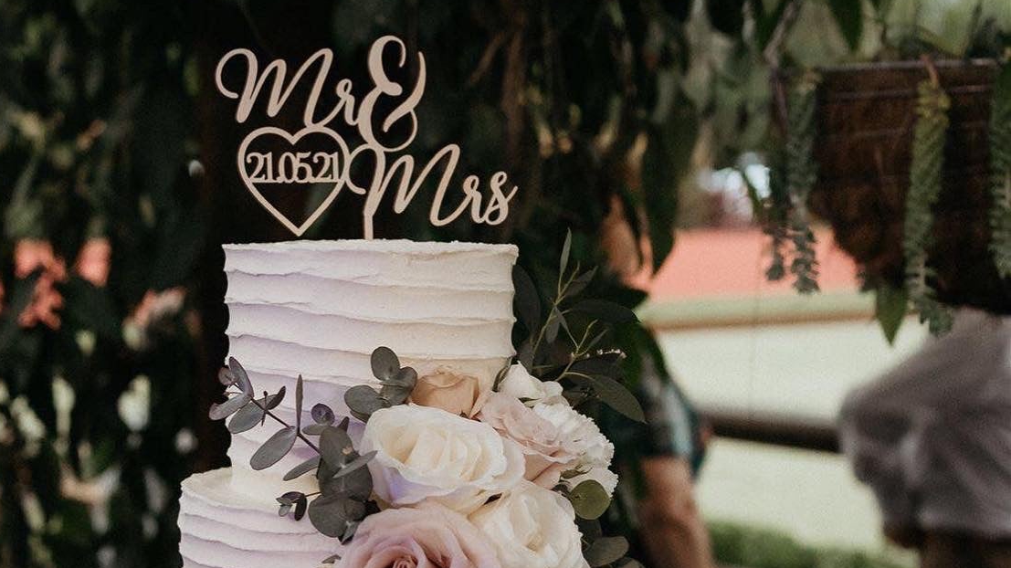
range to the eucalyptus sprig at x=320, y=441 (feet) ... 4.2
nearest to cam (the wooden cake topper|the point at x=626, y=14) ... wooden cake topper
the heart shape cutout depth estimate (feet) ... 4.5
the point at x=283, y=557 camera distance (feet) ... 4.3
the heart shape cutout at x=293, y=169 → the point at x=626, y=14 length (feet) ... 1.7
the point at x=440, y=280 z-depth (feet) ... 4.3
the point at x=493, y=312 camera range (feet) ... 4.4
